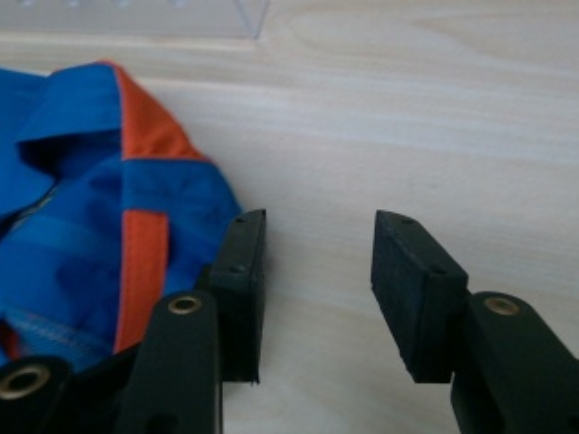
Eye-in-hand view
Depth to the cap located at column 67, row 235, please.
173 millimeters
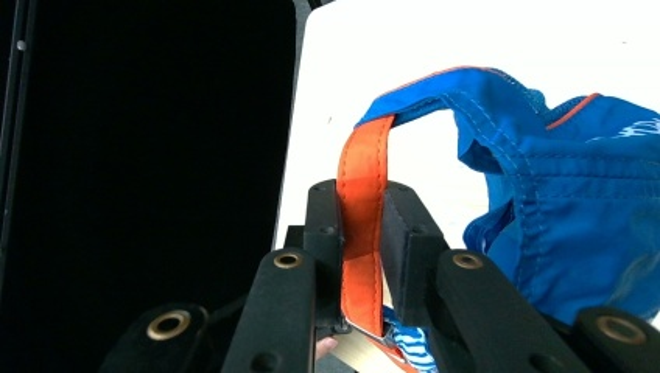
Depth to the orange strap located at column 360, row 226, please.
109 millimeters
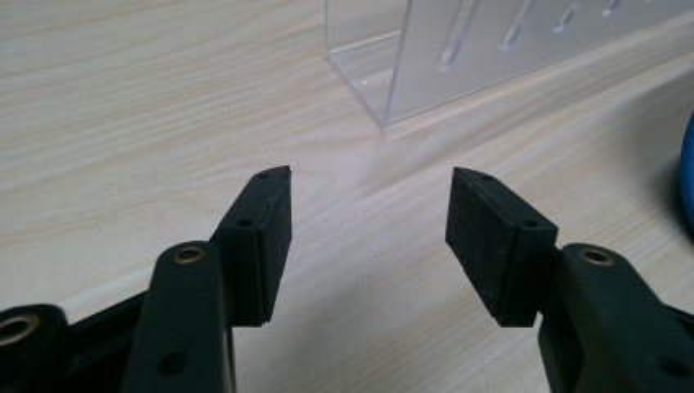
Depth to the point at column 506, row 148, please.
179 millimeters
